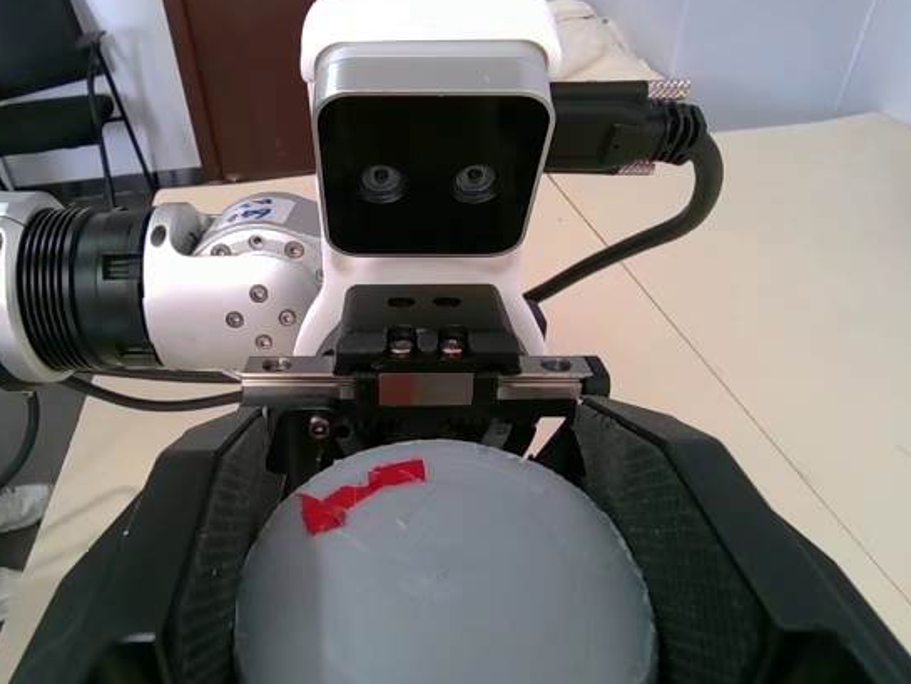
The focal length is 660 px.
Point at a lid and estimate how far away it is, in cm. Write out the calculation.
Pixel: (440, 607)
Endpoints: (236, 602), (651, 602)
Apparent size = 651 - 236 = 415 px
Physical size ≈ 4.5 cm
Depth = focal length · physical size / apparent size = 660 · 4.5 / 415 = 7.2 cm
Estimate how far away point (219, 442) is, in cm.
7.8
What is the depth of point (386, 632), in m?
0.07
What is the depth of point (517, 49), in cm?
10.7
